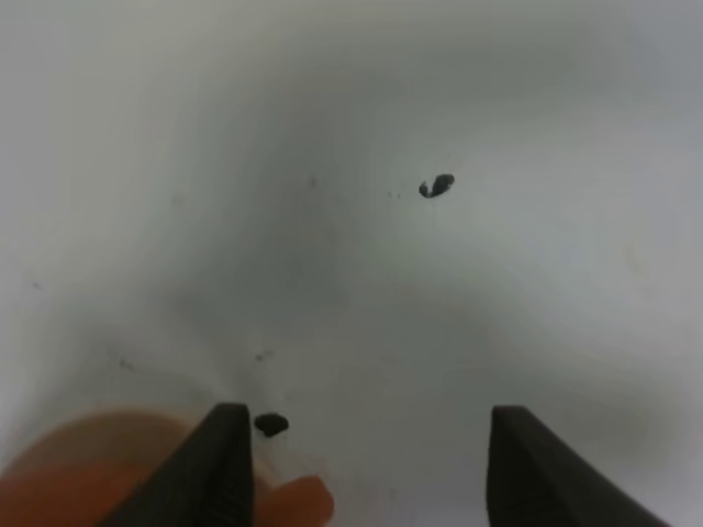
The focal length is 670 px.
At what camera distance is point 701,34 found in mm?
158

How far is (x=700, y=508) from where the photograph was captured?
0.15 m

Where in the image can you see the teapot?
(76, 471)
